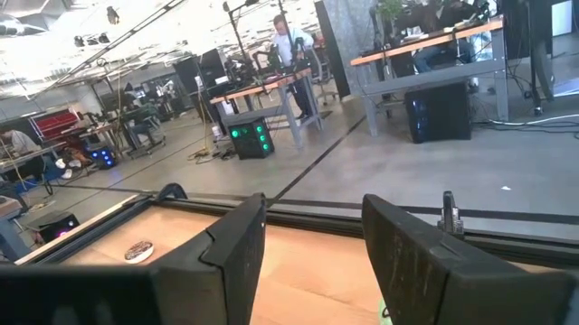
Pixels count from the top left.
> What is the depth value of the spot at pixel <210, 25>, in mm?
Approximately 4403 millimeters.
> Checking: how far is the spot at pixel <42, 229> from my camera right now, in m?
Approximately 2.296 meters.
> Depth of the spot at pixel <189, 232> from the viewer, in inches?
Approximately 22.2 inches.
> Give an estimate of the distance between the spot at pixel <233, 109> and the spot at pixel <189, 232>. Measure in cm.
Approximately 377.6 centimeters.
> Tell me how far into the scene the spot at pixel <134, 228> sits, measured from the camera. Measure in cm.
Approximately 66.4 centimeters.
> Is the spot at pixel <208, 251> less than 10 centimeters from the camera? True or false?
True.
